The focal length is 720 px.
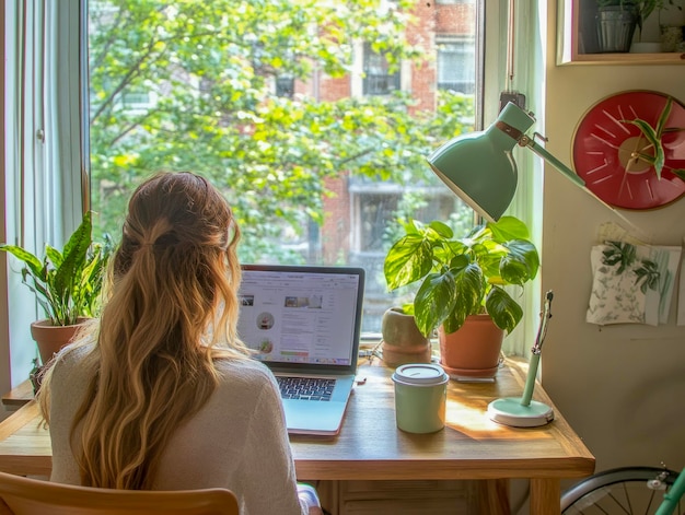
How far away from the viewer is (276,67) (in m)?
2.15

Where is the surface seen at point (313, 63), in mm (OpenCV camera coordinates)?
(-84, -562, 2082)

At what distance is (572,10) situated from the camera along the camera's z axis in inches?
58.7

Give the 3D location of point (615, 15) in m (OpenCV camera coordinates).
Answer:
(0.58, -0.51, 1.53)

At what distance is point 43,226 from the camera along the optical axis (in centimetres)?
180

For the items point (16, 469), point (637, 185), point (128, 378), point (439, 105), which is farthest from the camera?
point (439, 105)

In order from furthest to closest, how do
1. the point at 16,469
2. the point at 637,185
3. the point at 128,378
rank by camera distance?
the point at 637,185 > the point at 16,469 > the point at 128,378

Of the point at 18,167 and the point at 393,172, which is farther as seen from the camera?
the point at 393,172

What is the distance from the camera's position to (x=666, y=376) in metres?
1.69

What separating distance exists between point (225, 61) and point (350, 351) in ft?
3.47

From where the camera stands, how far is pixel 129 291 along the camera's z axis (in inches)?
39.8

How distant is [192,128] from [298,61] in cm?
39

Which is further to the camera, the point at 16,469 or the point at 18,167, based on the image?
the point at 18,167

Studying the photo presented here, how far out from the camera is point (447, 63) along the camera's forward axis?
1947mm

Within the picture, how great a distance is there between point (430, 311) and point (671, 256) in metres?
0.59

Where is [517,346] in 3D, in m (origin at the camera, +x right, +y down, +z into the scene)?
(0.46, 0.23, 1.88)

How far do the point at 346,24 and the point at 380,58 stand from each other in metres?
0.14

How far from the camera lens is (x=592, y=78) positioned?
5.31 feet

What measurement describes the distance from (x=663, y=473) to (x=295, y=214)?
118 centimetres

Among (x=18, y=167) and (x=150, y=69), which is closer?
(x=18, y=167)

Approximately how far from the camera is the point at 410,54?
1.98 m

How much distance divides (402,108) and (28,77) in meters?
0.97

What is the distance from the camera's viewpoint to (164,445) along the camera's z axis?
96 cm
